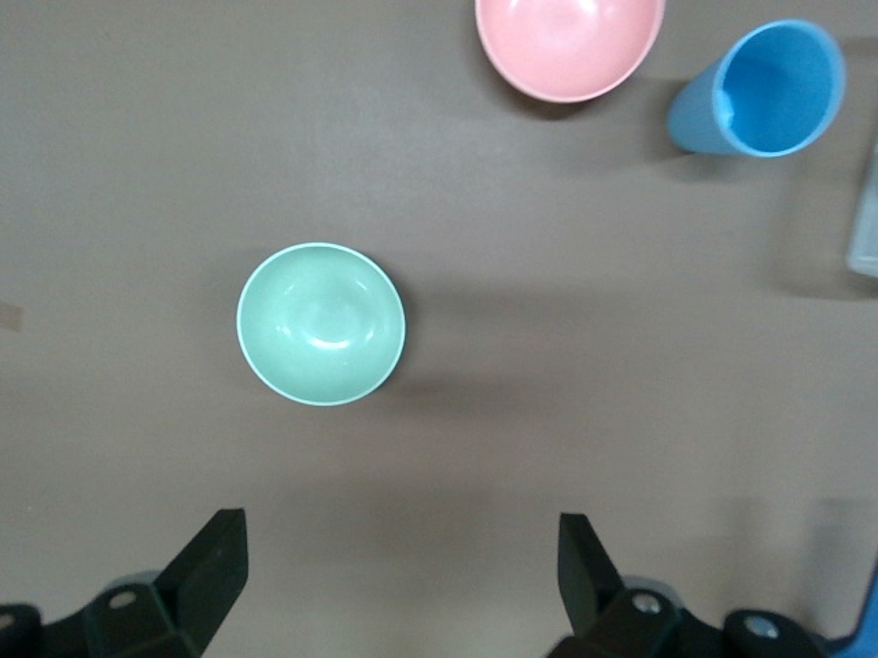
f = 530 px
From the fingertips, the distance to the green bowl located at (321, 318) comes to 32.9 centimeters.
